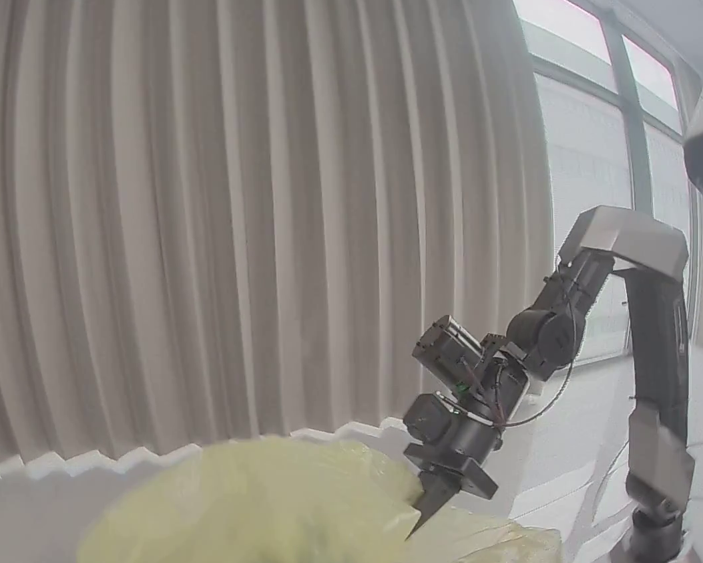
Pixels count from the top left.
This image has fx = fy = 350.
The 3D distance between the spot at pixel (266, 47) and the spot at pixel (204, 76) comes to 0.245 m.
The Euclidean distance from the spot at pixel (393, 168) to the spot at pixel (252, 101) measures 0.580 m.
The spot at pixel (393, 168) sits 1.365 m from the camera.
By my estimate, the spot at pixel (266, 47) is 1.125 m from the camera.
The camera sees the spot at pixel (204, 76) at a depth of 1.074 m.
